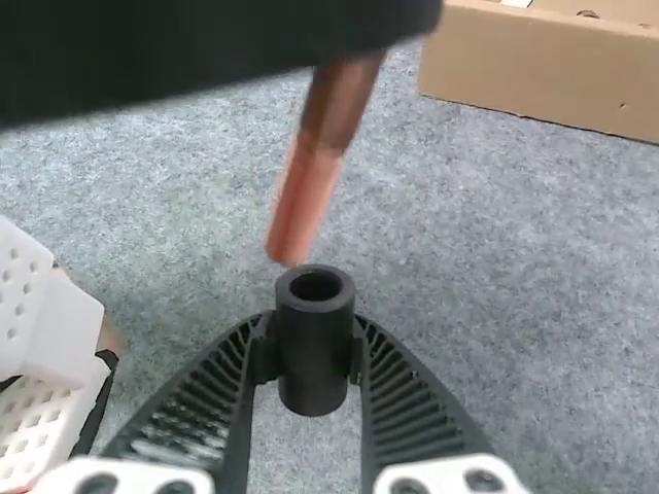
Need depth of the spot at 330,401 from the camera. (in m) I'd say 0.124 meters.
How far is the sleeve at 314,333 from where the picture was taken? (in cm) Maybe 10.8 centimeters.
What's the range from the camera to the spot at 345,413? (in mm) 215 millimeters from the camera.
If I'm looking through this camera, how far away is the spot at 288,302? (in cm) Somewhere near 10.6 centimeters.
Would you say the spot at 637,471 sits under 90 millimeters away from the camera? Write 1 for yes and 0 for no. 0
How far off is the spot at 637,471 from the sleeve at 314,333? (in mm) They're about 178 millimeters apart.
